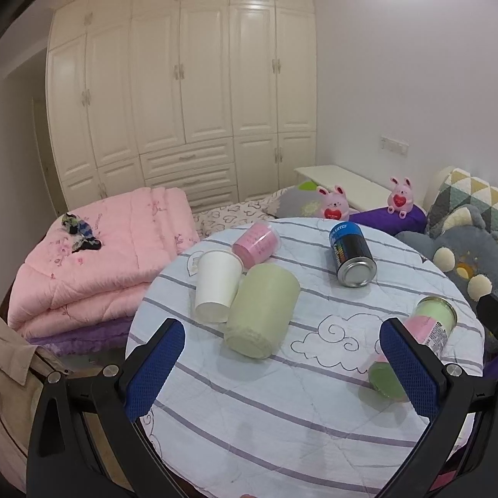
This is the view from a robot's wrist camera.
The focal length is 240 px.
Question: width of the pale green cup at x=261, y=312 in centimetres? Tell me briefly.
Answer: I'd put it at 7.2 centimeters.

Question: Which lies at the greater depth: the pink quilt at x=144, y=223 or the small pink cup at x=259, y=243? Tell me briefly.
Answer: The pink quilt lies farther out.

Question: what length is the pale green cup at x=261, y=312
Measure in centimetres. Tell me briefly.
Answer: Approximately 11.8 centimeters.

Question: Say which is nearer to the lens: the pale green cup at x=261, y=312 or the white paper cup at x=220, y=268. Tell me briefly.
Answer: The pale green cup, I think.

